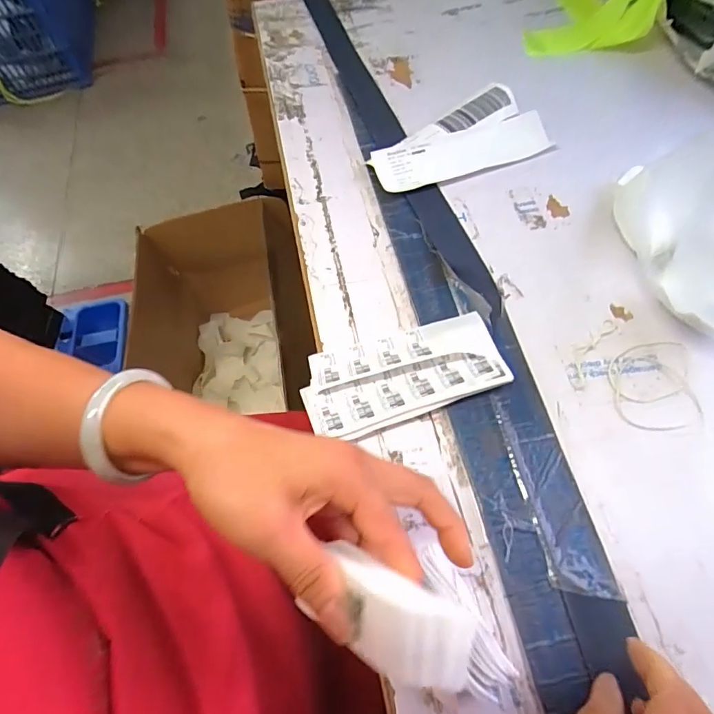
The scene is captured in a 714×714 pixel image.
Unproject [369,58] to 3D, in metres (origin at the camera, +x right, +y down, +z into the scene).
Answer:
(0.017, -0.415, 0.620)

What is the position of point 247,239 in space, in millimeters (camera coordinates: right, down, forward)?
(-249, -266, 1012)

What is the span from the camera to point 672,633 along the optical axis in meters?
0.281

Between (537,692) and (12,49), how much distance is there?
242.1 centimetres

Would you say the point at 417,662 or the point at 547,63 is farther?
the point at 547,63

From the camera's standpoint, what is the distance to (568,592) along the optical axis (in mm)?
293

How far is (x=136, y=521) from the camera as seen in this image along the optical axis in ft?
1.077

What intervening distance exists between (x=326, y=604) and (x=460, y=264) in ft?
1.044

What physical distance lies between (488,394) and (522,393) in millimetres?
28

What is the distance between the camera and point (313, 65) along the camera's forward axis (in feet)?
1.994

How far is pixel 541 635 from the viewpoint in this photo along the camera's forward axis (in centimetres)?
28.3

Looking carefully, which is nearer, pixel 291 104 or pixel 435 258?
pixel 435 258

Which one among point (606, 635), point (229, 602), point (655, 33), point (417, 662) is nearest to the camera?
point (417, 662)

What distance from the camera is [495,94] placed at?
1.731 feet

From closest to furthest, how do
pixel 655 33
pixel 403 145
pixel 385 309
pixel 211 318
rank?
pixel 385 309, pixel 403 145, pixel 655 33, pixel 211 318

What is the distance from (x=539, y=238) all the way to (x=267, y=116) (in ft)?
2.188

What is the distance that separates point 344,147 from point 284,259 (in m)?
0.532

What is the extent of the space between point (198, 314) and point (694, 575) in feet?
3.926

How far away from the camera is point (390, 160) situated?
48.9cm

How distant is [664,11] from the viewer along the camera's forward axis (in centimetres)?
54.1

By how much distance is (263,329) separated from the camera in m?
1.239

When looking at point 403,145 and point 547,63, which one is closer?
point 403,145

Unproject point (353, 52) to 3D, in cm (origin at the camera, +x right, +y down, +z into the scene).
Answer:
(-0.4, -44.0, 64.4)
